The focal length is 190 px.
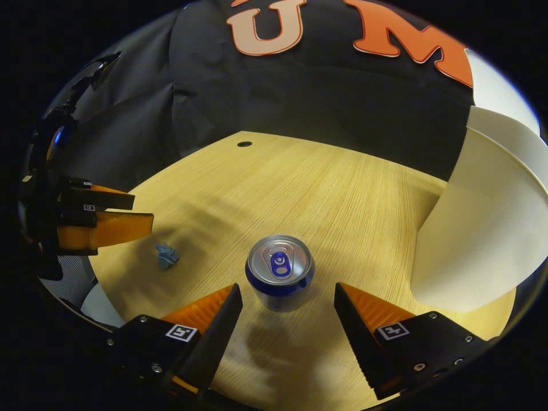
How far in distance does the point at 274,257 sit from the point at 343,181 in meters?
0.311

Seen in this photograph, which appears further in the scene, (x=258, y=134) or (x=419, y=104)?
(x=258, y=134)

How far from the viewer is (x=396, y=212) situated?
0.303 metres

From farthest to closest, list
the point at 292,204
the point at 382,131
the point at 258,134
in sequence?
the point at 258,134 > the point at 382,131 > the point at 292,204

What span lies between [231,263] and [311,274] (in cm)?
14.4

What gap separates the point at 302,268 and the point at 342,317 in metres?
0.056

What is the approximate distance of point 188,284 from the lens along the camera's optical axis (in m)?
0.214

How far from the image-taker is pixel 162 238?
279 mm

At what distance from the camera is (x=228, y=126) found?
0.673m

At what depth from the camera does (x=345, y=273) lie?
220mm

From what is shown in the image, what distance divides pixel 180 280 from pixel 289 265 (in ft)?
0.601

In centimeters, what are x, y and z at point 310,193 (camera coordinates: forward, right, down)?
(35.8, 7.3, -2.7)

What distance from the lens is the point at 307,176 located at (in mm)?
410

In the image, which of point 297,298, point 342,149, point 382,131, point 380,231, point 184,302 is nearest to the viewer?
point 297,298

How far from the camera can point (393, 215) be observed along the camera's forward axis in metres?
0.299

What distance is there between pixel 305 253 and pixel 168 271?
0.715ft

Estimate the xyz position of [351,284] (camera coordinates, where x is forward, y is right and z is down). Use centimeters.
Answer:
(20.6, 10.2, 11.8)

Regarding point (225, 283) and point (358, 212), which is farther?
point (358, 212)

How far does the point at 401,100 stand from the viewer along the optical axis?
0.302 metres

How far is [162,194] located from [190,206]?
10.9 cm

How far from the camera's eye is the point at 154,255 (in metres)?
0.250

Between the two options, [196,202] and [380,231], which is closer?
[380,231]

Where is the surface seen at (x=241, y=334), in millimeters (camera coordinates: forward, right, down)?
(160, -41, 169)
